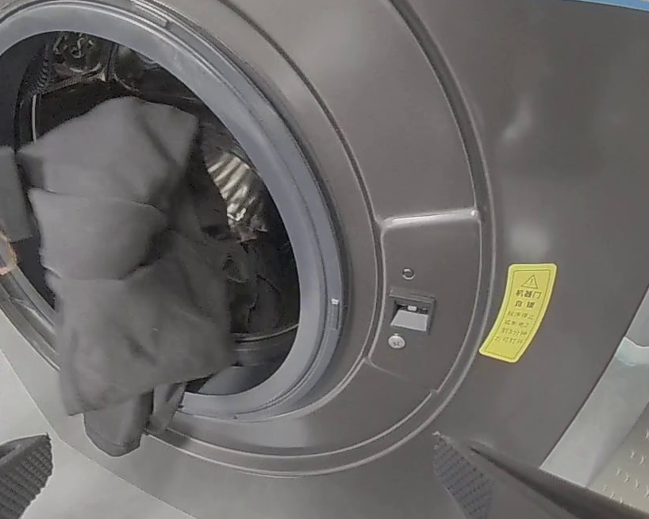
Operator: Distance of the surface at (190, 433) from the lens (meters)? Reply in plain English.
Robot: The estimated depth of the surface at (190, 433) from the camera is 0.361 m.
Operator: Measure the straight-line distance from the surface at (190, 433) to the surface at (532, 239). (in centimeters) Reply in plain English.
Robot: The real-world distance between the surface at (190, 433) and the surface at (532, 239) is approximately 33.6 cm.
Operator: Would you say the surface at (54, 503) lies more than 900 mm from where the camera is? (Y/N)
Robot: N
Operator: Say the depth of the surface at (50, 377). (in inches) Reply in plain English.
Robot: The distance from the camera to the surface at (50, 377) is 16.1 in.
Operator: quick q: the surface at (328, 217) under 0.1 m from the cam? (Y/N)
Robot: N
